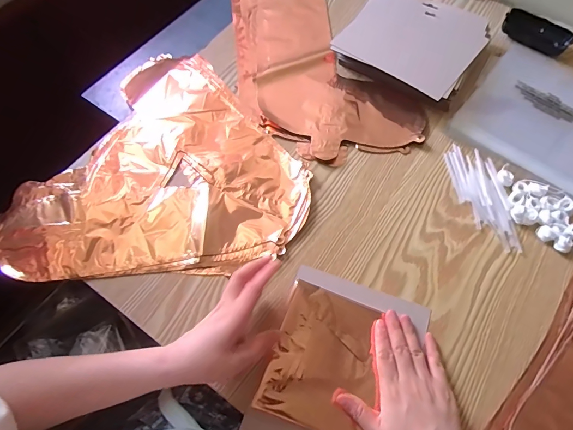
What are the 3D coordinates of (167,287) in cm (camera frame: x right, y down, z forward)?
(-14.7, 8.9, 44.5)

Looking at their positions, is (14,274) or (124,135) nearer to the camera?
(14,274)

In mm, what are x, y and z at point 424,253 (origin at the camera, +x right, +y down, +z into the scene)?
(177, 49, 451)

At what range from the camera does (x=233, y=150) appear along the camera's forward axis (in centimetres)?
52.7

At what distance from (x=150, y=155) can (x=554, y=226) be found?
0.556 m

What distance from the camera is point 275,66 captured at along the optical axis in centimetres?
60.2

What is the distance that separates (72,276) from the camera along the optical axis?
454 millimetres

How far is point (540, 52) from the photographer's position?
587mm

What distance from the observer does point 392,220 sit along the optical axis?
1.552 ft

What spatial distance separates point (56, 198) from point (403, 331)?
48.0 centimetres

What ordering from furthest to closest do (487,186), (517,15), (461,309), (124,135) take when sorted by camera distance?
(517,15), (124,135), (487,186), (461,309)

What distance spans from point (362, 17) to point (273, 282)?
45.9cm

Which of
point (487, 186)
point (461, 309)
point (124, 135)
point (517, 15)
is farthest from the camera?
point (517, 15)

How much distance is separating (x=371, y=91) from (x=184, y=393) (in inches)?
21.00

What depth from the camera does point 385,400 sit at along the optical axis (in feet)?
1.192

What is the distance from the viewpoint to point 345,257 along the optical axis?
1.494 feet

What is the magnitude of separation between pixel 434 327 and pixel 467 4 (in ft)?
1.948

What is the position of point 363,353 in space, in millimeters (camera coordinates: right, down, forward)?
(86, 155, 399)

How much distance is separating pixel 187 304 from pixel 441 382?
298mm

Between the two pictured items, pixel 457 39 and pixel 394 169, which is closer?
pixel 394 169

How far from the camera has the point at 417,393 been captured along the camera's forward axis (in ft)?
1.179

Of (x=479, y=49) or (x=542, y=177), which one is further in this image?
(x=479, y=49)

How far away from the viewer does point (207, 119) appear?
0.558m
